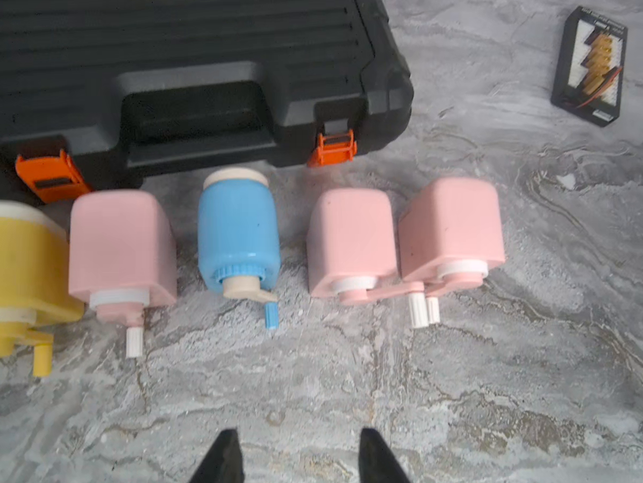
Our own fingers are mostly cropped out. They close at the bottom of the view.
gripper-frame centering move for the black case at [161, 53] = 11cm to the left, 9cm up.
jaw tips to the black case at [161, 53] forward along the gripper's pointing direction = 24cm.
